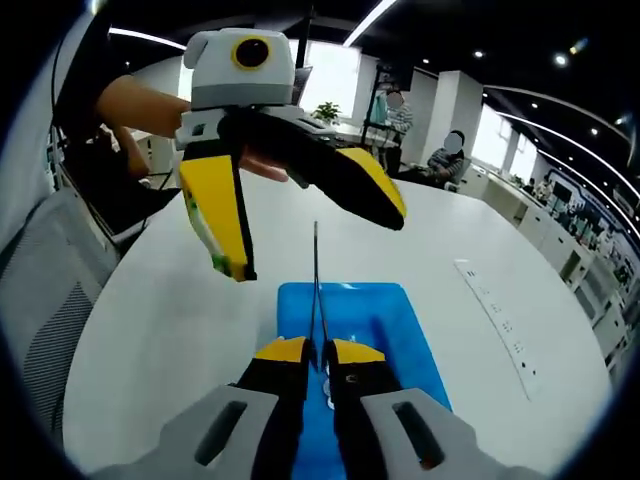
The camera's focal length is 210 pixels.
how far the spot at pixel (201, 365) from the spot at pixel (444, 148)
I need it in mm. 2462
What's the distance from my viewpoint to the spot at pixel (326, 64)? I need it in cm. 295.9
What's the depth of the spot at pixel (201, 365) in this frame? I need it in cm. 14.8
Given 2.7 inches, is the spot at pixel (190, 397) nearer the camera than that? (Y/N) N
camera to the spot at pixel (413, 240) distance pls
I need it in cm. 37.8
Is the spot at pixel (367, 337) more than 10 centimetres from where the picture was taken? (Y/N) Y
